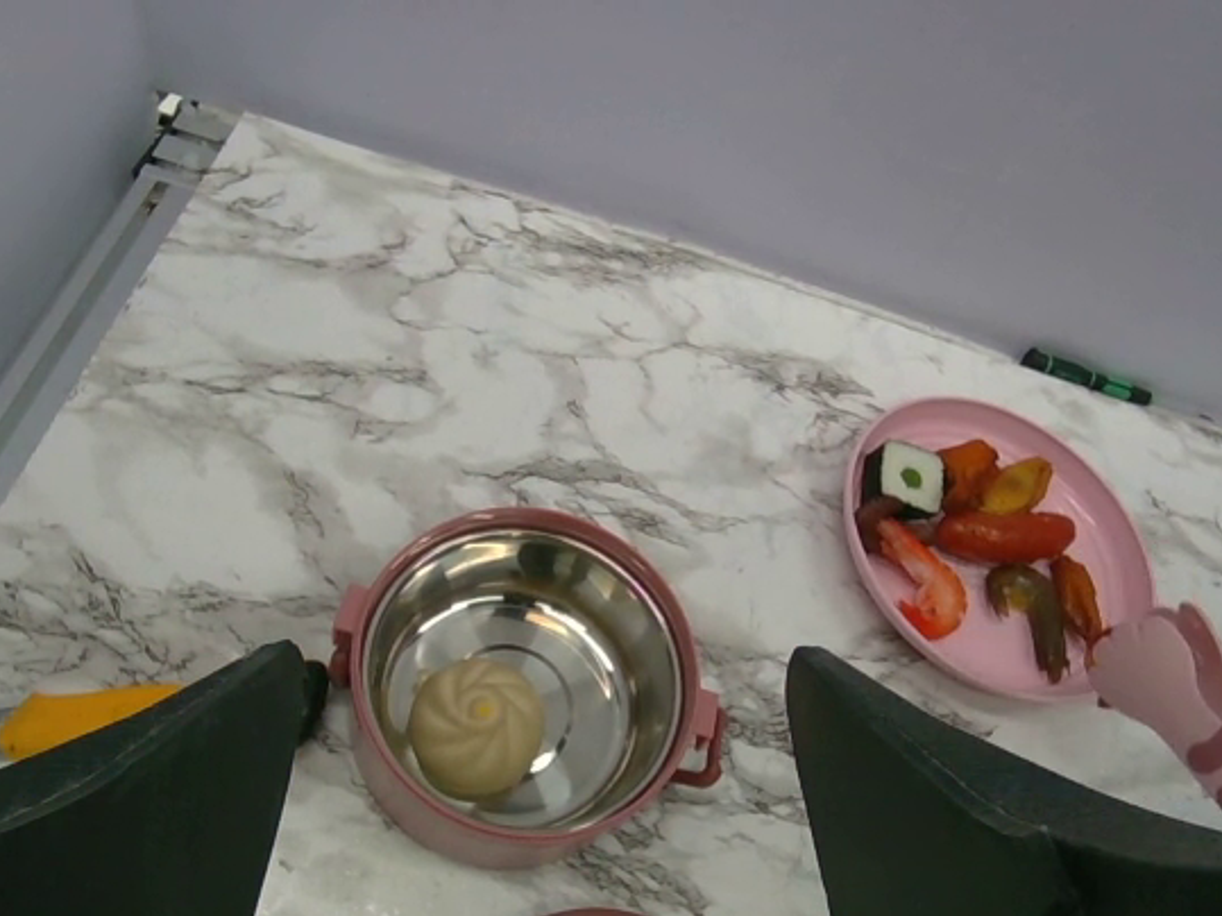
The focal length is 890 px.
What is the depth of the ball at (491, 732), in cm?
37.8
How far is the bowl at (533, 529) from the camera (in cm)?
37.0
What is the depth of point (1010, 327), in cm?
62.2
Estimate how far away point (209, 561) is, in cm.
42.0
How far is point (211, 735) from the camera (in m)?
0.11
